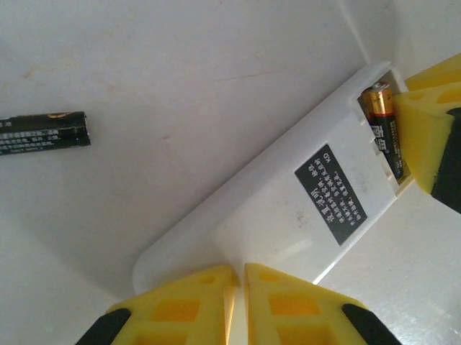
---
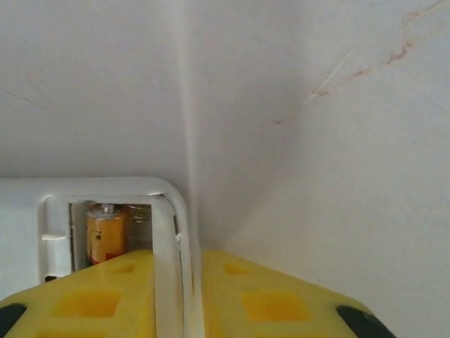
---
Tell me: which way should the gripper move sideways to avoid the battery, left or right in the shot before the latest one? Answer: right
